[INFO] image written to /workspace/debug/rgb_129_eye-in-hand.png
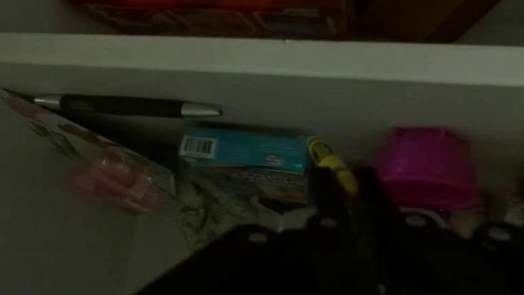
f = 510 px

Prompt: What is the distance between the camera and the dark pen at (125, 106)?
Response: 32.4 centimetres

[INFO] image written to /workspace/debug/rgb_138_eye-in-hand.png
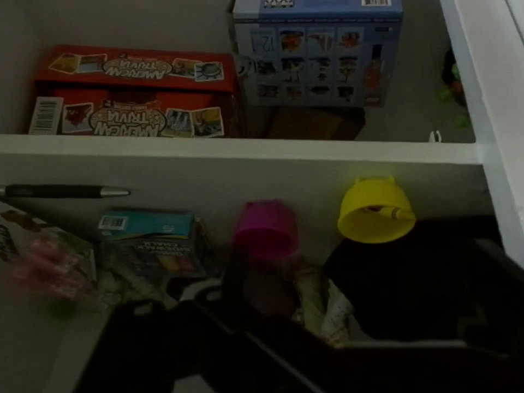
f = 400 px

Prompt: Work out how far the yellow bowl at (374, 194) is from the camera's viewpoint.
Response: 29.7 centimetres

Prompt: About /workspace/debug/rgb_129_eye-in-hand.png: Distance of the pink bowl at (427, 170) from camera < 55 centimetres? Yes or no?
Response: yes

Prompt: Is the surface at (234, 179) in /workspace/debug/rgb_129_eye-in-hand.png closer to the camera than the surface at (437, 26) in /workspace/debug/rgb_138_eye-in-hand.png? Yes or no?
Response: yes

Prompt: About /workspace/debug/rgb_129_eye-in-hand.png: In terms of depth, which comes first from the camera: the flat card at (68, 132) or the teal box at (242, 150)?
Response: the teal box

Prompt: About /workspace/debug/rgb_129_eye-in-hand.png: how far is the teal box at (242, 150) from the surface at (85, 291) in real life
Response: 37.0 centimetres

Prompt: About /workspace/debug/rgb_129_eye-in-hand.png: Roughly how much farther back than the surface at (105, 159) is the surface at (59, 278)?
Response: 17.4 centimetres

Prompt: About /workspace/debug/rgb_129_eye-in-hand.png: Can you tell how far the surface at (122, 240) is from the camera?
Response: 65.8 centimetres

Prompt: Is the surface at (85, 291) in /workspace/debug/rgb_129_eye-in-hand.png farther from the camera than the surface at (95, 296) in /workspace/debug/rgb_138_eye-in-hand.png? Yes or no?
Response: yes

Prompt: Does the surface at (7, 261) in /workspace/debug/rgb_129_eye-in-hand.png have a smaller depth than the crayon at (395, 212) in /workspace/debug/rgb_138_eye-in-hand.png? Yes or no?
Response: no

